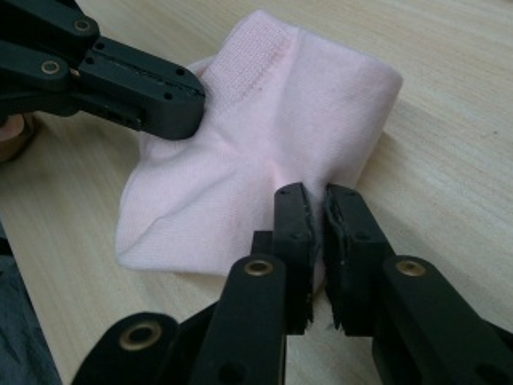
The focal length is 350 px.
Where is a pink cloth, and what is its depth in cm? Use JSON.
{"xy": [303, 93], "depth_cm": 9.2}
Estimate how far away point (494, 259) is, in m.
0.097
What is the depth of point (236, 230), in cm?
9.4
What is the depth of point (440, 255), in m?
0.102
